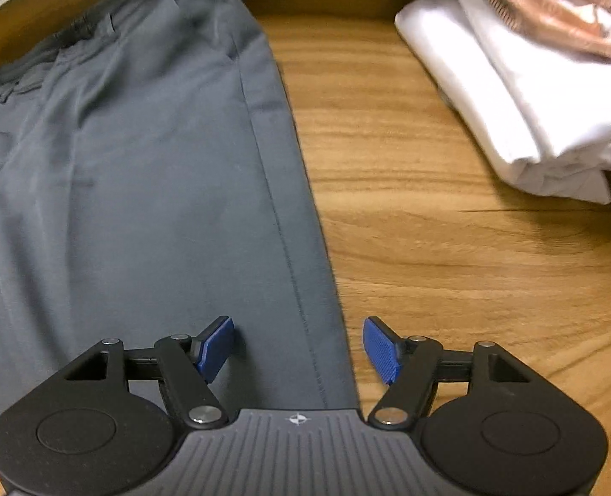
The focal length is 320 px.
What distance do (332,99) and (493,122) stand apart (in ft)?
0.431

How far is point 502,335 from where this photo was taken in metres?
0.170

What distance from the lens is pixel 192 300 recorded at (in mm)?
173

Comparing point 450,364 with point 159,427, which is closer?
point 159,427

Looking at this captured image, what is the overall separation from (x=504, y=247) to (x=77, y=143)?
0.357m

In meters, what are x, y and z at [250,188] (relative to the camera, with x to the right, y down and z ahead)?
(-0.036, -0.039, 0.203)

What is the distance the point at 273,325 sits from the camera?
17.0cm

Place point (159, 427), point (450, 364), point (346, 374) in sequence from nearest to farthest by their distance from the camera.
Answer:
point (159, 427), point (450, 364), point (346, 374)

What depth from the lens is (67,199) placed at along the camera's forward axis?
0.195 m

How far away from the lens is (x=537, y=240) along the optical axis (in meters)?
0.198

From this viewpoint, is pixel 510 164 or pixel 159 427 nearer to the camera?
pixel 159 427

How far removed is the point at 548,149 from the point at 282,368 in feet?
0.688

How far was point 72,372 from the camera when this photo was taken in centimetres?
6.5

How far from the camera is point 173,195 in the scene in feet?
0.654

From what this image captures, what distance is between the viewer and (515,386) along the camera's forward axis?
0.193 ft

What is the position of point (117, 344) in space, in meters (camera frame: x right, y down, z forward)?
(-0.060, 0.030, 0.084)

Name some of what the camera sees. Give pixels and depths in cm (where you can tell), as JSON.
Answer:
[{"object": "crumpled shiny brown wrapper", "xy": [562, 8]}, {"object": "folded white garment", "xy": [533, 101], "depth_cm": 15.1}]

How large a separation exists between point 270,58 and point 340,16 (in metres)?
0.136
